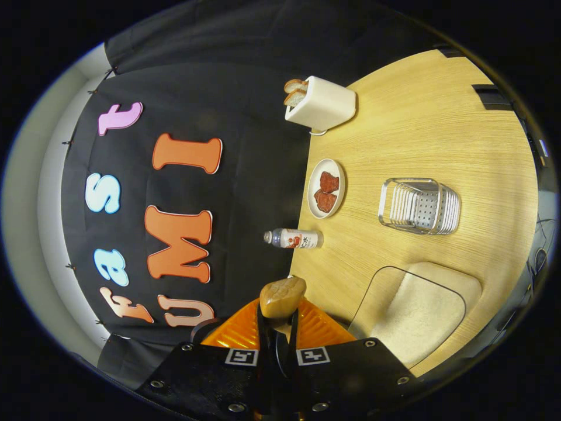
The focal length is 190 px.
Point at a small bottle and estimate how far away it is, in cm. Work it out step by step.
Pixel: (292, 239)
Opposite edges: (263, 237), (321, 240)
Apparent span = sqrt((321 - 263)^2 + (240 - 237)^2) = 58 px
Real span ≈ 18.6 cm
Distance from the camera = focal length * real span / apparent span = 190 * 18.6 / 58 = 60.9 cm
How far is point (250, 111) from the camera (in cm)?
68.6
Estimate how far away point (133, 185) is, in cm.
61.9
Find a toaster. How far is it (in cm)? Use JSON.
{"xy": [321, 105], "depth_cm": 39.1}
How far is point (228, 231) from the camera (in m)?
0.77
